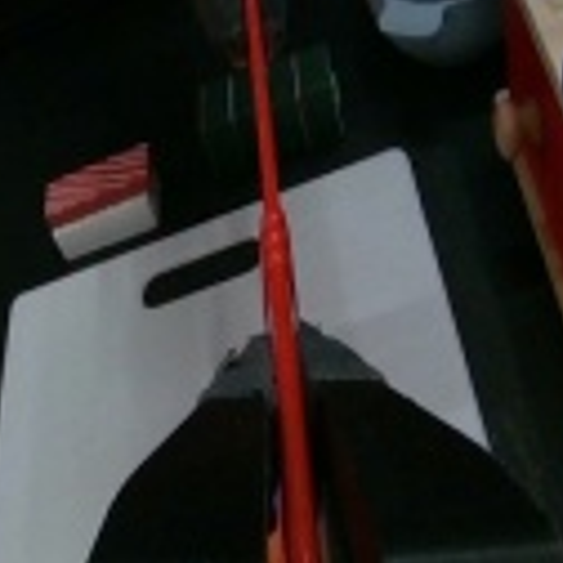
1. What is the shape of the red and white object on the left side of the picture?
It is shaped like a rectangular block.
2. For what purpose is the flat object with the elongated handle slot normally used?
Cutting and preparing food
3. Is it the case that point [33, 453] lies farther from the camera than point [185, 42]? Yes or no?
No
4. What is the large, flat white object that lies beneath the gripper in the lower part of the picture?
A cutting board
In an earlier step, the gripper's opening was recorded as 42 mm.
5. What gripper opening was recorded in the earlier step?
42 mm
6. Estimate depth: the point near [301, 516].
10.1cm
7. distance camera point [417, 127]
48.4cm
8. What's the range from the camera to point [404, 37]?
45.9cm
